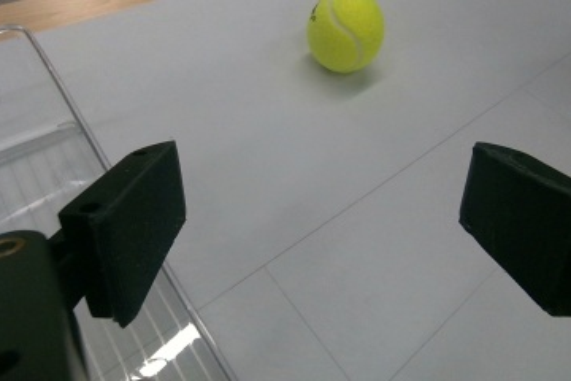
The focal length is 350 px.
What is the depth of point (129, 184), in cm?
7.5
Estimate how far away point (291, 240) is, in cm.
22.1
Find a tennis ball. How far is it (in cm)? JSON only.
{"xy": [346, 26], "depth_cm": 26.8}
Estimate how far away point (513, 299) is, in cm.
21.7
